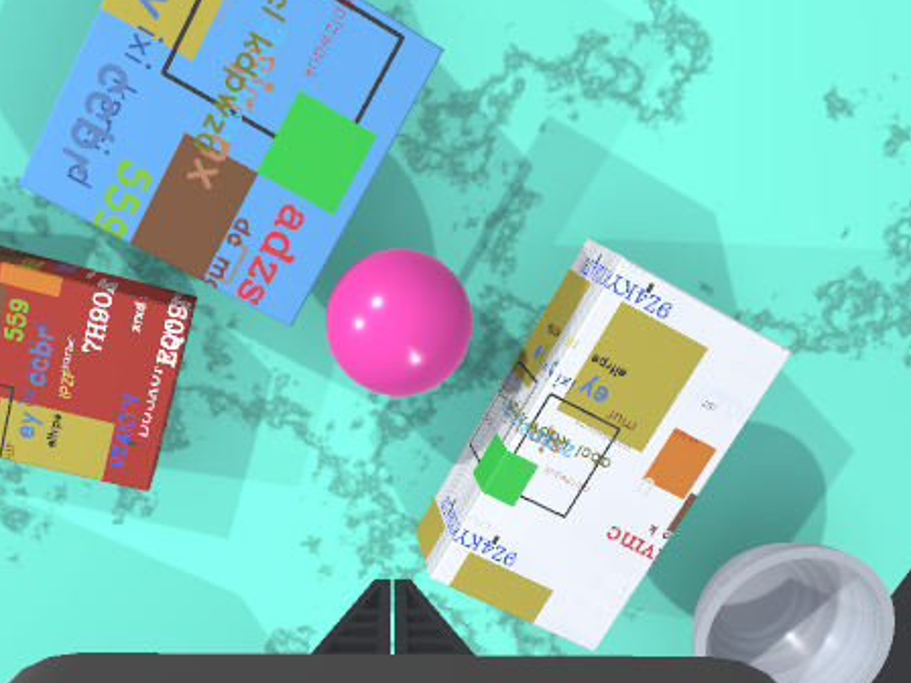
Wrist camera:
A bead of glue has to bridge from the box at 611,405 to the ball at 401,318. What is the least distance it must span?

1.2 inches.

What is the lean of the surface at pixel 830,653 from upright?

28 degrees.

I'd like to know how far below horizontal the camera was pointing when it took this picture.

73 degrees.

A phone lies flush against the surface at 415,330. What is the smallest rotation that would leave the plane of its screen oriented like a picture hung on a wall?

80 degrees.

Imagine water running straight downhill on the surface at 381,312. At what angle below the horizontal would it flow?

29 degrees.

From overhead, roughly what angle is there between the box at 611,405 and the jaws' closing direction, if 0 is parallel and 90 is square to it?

61 degrees.

